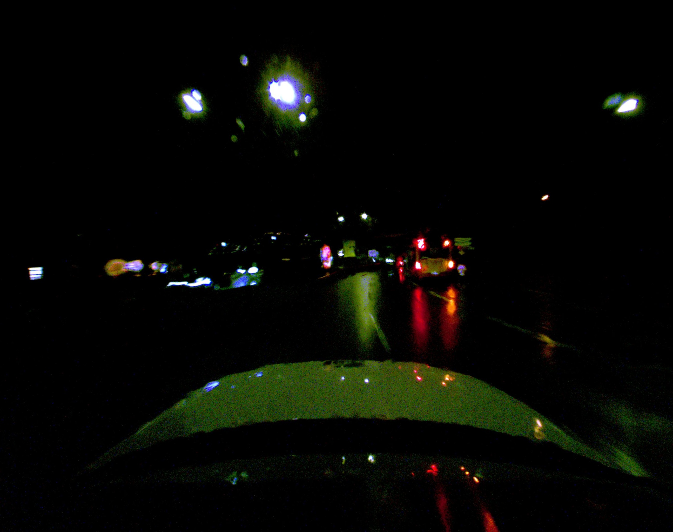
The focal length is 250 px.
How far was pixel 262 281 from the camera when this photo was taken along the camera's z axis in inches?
784

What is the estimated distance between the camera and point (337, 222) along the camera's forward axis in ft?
150

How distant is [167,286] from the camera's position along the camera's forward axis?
63.8 ft

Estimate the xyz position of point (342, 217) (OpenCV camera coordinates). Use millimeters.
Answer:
(234, -8395, 45732)

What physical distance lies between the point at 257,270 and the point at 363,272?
72.4ft

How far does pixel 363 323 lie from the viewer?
6.35 m

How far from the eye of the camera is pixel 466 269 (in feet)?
70.3

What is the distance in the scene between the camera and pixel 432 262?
1803 cm

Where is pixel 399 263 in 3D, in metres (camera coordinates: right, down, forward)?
(13.07, -0.13, 55.91)

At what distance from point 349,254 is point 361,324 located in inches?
1582

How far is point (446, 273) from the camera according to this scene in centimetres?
1787

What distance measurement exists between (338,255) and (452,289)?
98.9 feet

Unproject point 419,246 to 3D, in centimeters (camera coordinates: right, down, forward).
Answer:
(562, -125, 1818)

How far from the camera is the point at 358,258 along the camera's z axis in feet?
151

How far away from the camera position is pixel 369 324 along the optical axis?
6.21 metres
